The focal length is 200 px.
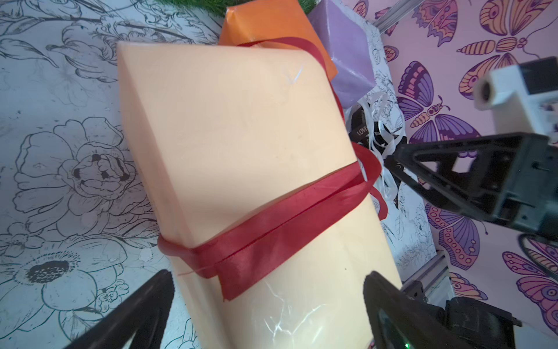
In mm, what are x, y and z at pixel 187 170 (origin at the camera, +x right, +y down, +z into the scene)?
(-44, 0, 105)

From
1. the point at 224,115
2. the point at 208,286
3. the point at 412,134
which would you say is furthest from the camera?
the point at 412,134

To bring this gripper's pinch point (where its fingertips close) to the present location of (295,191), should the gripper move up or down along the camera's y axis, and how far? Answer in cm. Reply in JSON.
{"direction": "up", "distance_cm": 3.7}

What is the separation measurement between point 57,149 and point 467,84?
851 millimetres

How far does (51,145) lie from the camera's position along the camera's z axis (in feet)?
0.564

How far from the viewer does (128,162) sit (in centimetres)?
20.1

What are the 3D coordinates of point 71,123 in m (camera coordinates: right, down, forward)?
(-0.186, -0.042, 0.183)

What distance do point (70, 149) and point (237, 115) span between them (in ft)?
0.559

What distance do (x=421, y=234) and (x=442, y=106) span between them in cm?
36.3

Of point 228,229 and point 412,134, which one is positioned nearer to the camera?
point 228,229

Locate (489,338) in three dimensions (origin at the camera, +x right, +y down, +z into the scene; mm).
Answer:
(323, 230, 287)

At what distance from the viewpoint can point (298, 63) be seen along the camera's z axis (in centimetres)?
17.1

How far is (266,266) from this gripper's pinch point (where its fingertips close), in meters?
0.020

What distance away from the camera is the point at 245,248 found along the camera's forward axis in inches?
4.35

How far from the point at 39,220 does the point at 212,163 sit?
0.550 ft

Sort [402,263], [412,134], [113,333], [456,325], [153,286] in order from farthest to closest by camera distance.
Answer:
[412,134] > [402,263] > [456,325] > [153,286] > [113,333]

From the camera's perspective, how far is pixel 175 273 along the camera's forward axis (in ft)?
0.649

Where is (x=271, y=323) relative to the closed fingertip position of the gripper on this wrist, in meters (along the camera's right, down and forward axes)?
(0.001, 0.031, 0.015)

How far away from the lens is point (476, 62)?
527 millimetres

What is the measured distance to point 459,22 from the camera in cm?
55.2

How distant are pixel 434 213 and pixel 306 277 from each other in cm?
69.0

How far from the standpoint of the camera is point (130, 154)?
204 mm

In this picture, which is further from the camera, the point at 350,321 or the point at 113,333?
the point at 350,321

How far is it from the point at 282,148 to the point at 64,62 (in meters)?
0.228

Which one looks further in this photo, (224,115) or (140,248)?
(140,248)

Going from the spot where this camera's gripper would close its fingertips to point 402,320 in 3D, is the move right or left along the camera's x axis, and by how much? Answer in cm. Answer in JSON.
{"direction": "right", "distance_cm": 4.7}

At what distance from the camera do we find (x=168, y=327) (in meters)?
0.191
